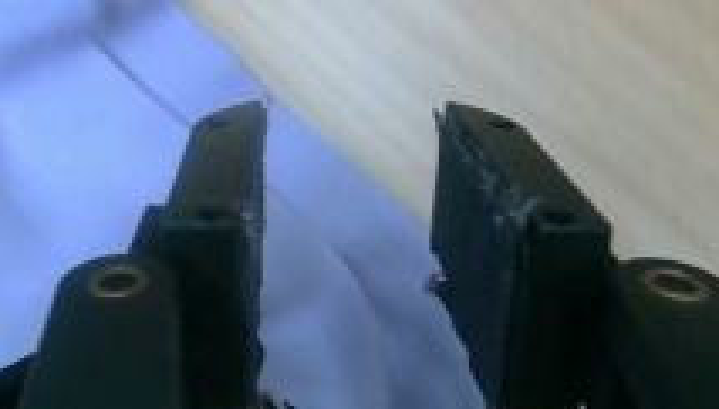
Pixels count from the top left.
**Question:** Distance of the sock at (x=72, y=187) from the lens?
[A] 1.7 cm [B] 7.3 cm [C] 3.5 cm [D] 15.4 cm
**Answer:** D

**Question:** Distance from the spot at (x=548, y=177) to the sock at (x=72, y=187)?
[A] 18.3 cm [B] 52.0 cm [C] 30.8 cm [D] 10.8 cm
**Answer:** D

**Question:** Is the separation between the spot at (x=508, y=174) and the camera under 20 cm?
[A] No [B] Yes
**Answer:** B

